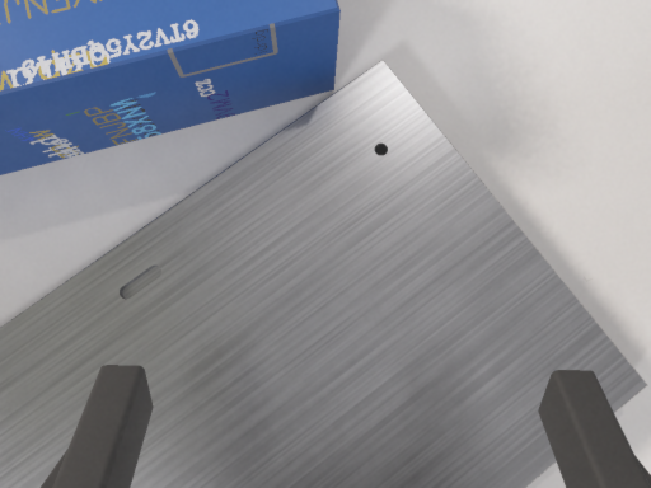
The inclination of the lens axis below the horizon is 80°.
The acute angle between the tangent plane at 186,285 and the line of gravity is 90°.
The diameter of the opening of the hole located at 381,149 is 0.5 cm.
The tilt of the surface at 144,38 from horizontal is 0°.
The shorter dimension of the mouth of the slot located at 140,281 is 0.5 cm.
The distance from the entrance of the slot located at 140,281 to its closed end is 0.3 cm.
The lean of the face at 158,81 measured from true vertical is 0°.
